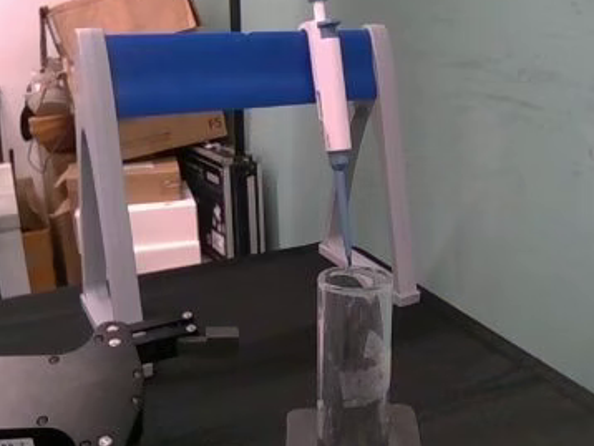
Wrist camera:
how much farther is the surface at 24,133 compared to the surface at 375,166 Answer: about 3.3 feet
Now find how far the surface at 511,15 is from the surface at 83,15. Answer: about 3.8 feet
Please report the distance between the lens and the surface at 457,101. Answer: about 3.4 feet
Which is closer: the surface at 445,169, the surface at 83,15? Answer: the surface at 445,169
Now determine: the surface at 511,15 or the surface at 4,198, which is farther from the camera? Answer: the surface at 4,198
